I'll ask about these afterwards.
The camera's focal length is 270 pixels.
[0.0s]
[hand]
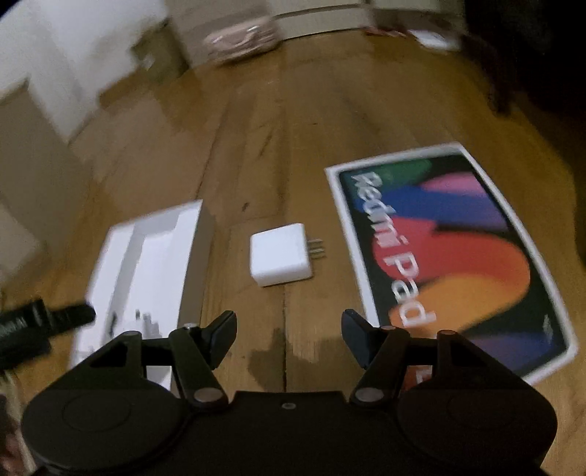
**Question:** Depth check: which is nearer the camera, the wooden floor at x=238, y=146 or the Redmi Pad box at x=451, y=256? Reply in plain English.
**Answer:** The Redmi Pad box sits closer.

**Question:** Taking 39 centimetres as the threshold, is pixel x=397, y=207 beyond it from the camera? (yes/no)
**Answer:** No

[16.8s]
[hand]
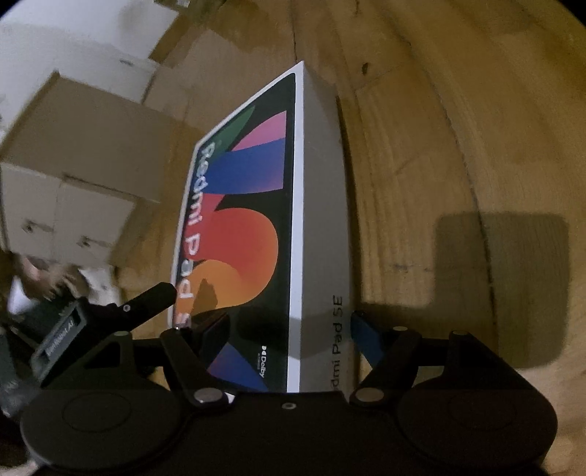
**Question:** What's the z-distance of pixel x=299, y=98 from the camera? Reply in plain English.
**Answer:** 16.6 centimetres.

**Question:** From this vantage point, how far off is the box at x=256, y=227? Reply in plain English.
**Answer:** Approximately 16.4 centimetres.

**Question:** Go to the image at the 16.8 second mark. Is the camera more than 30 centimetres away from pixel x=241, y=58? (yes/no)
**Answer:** Yes

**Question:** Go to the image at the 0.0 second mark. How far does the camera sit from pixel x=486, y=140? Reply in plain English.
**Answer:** The depth is 30.7 centimetres.

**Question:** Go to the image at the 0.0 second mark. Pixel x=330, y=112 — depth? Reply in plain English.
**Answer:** That's 42.5 centimetres.

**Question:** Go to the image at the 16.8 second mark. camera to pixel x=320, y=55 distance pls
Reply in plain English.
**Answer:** The depth is 25.7 centimetres.

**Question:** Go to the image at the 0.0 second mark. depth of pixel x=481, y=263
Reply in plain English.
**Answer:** Around 18.6 centimetres.

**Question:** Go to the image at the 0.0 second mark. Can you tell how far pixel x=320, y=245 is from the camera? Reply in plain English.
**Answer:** Around 27.0 centimetres.

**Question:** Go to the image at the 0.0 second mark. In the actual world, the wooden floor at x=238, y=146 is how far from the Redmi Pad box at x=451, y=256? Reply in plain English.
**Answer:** Looks like 36.4 centimetres.

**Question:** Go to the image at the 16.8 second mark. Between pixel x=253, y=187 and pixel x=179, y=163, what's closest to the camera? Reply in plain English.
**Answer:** That's pixel x=253, y=187.

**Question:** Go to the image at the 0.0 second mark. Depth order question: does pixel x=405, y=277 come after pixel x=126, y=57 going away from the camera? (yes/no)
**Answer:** No

